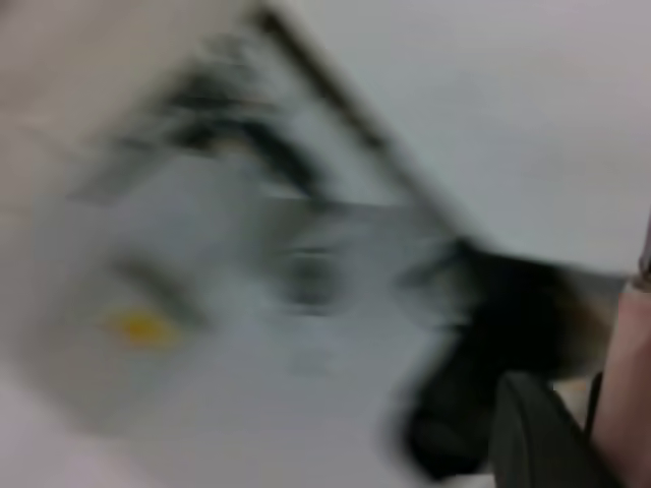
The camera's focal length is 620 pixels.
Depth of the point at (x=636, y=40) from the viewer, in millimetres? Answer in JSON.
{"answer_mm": 342}
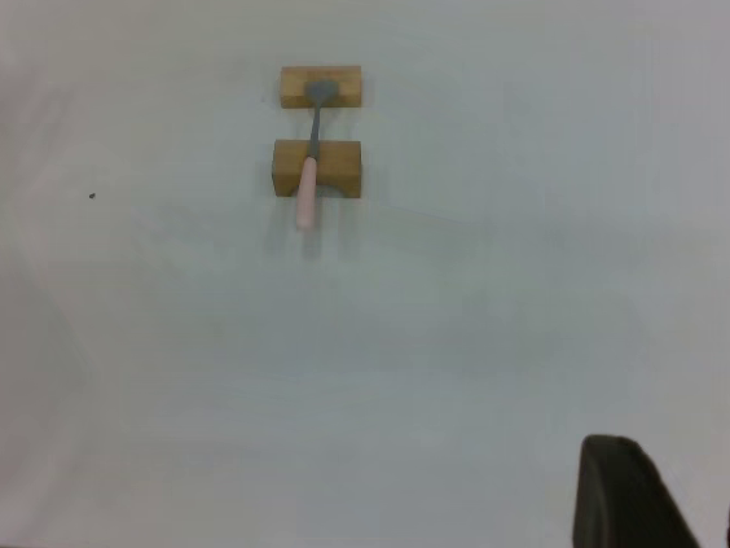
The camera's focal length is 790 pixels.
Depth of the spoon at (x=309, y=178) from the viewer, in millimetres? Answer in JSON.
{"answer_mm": 527}
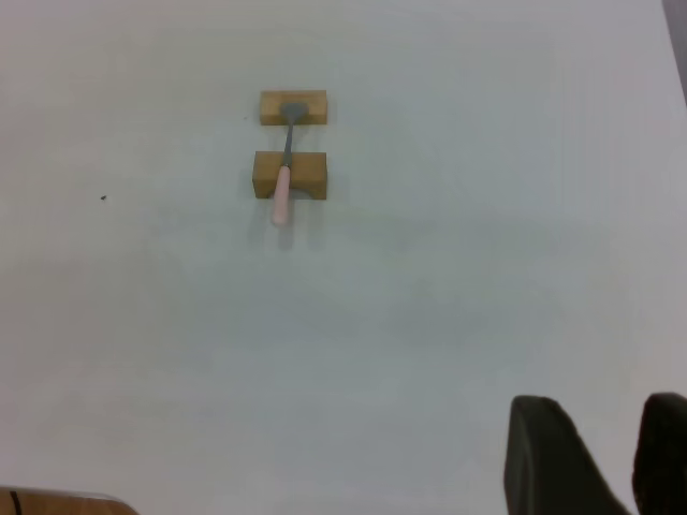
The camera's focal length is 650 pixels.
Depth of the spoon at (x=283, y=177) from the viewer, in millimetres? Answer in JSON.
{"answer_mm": 530}
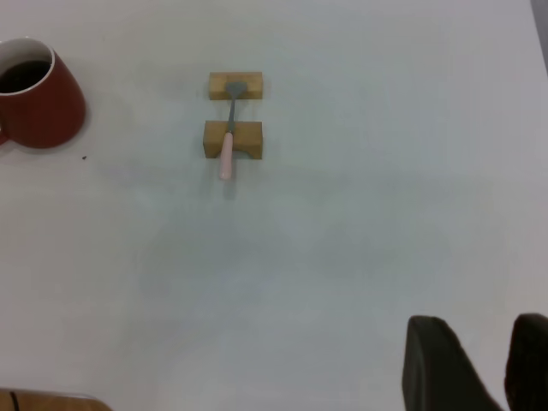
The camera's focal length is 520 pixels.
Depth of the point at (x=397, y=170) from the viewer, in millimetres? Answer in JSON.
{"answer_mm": 558}
